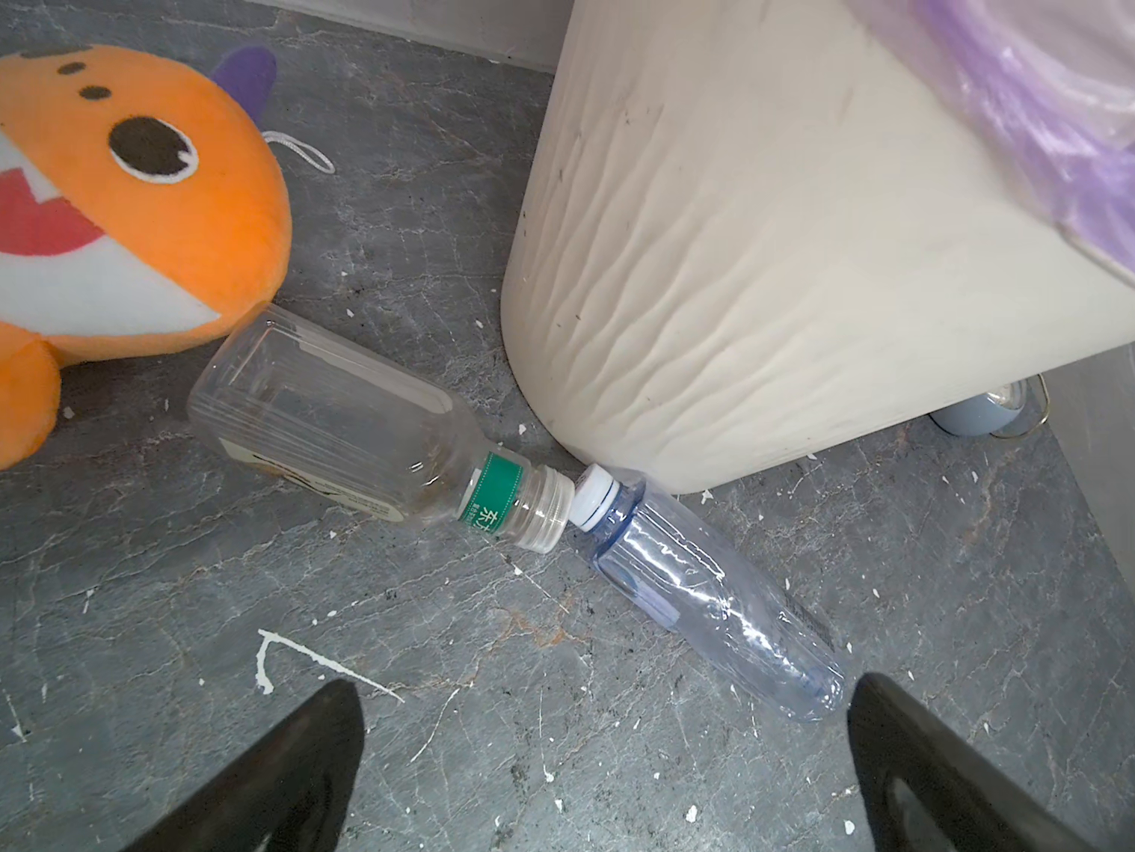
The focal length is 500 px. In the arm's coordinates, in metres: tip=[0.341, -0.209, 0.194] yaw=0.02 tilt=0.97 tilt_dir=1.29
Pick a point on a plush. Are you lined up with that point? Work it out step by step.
Plush: pixel (93, 203)
Going straight down, the gripper lands at: (458, 697)
Offset right in the image ≈ -0.150 m
Offset up in the image ≈ 0.141 m
Image right, in the arm's axes = (cos(yaw), sin(yaw)) = (cos(0.02), sin(0.02)) = (1.000, 0.020)
Image up, in the arm's axes = (-sin(yaw), cos(yaw)) = (-0.020, 1.000)
Move = offset right × image right + offset up × image up = -0.150 × (1.000, 0.020) + 0.141 × (-0.020, 1.000) = (-0.153, 0.138) m
Goal = tip + move = (0.341, -0.209) + (-0.153, 0.138) = (0.188, -0.071) m
Distance to move = √((-0.153)² + 0.138²) = 0.206 m
Lined up (within 0.02 m)? 0.206 ≥ 0.02, so no
